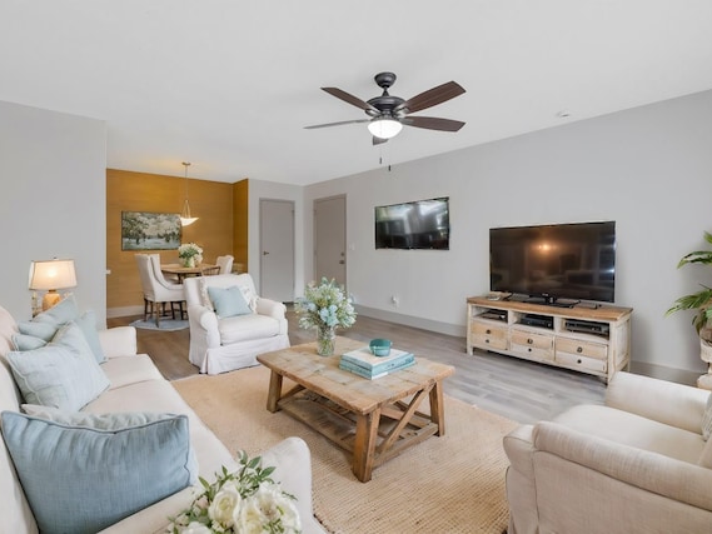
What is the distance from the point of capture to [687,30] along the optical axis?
2.19 m

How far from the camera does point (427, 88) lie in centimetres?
292

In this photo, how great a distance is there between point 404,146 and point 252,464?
4.42 meters

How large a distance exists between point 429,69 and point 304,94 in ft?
3.48

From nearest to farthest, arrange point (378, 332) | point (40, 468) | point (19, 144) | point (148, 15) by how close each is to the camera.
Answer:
point (40, 468) → point (148, 15) → point (19, 144) → point (378, 332)

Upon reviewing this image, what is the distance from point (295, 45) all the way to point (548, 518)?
2.76 meters

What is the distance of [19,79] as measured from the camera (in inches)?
110

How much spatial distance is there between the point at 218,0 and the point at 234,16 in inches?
5.6

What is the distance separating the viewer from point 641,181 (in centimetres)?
333

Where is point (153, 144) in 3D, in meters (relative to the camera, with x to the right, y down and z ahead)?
(-2.62, -1.59, 4.55)

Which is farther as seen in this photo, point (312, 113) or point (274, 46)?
point (312, 113)

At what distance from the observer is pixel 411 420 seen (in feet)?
7.79

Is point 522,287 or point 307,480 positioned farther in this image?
point 522,287

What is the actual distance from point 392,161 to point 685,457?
4797 millimetres

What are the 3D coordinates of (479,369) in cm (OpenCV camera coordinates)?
(123, 103, 359)

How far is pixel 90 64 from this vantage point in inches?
100

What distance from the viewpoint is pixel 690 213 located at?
3.11 metres

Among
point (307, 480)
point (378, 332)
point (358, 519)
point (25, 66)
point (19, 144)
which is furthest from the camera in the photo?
point (378, 332)

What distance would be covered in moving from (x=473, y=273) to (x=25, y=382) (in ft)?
14.0

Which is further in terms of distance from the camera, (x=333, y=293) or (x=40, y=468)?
(x=333, y=293)

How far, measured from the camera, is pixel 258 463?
753mm

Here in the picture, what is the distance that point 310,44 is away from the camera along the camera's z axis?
7.56 ft

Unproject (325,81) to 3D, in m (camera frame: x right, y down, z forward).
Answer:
(-0.24, -1.46, 2.79)
